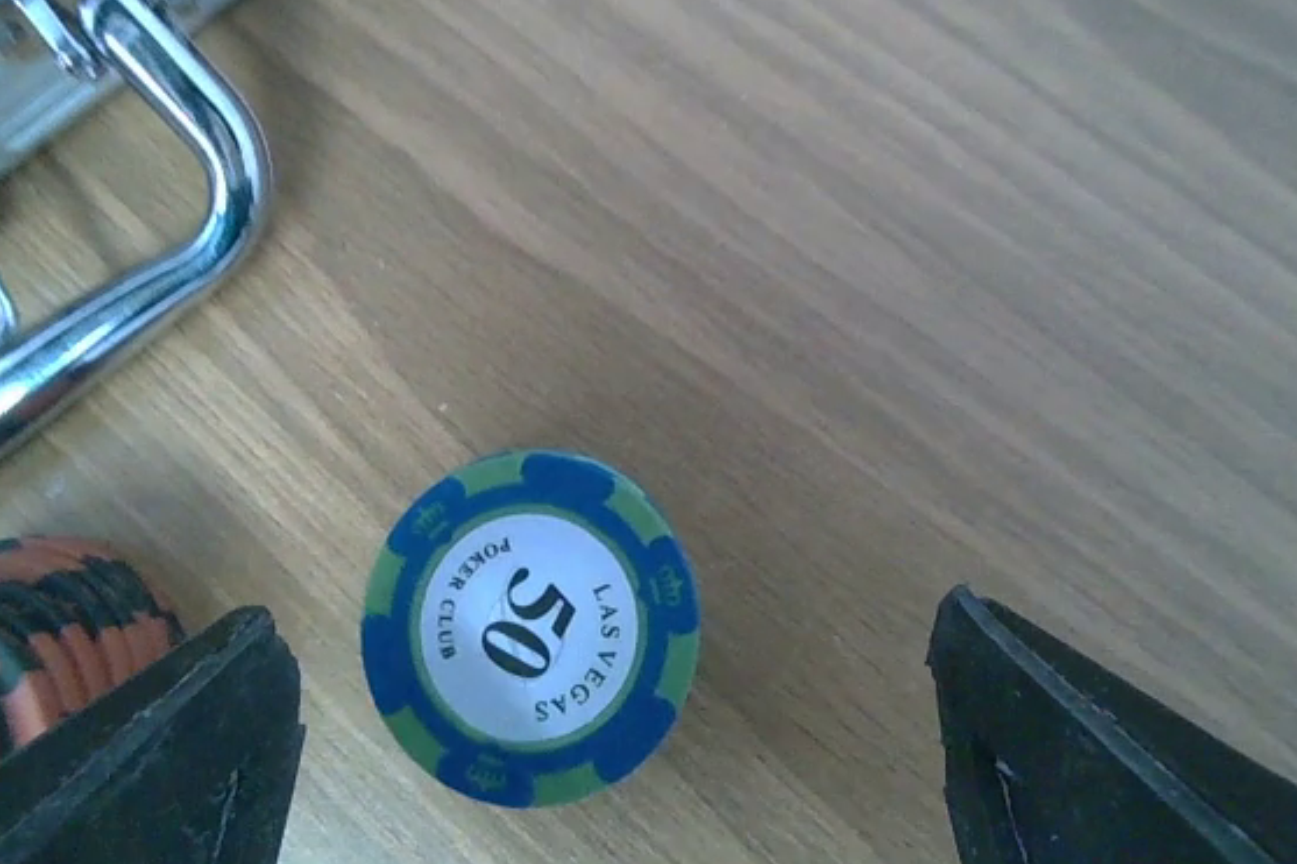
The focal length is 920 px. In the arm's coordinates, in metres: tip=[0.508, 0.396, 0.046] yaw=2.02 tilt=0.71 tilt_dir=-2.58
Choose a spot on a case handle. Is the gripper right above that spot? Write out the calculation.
Case handle: pixel (36, 371)
Where the gripper would land: (622, 646)
Offset right in the picture ~ -0.081 m
Offset up in the picture ~ 0.036 m
Picture right, in the arm's axes = (cos(yaw), sin(yaw)) = (cos(2.02), sin(2.02)) = (-0.434, 0.901)
Picture up, in the arm's axes = (-sin(yaw), cos(yaw)) = (-0.901, -0.434)
Move = offset right * picture right + offset up * picture up = -0.081 * (-0.434, 0.901) + 0.036 * (-0.901, -0.434) = (0.003, -0.089) m
Target = tip + move = (0.508, 0.396) + (0.003, -0.089) = (0.511, 0.307) m
Distance to move = sqrt(0.003**2 + (-0.089)**2) = 0.089 m
Lined up (within 0.02 m)? 0.089 >= 0.02, so no
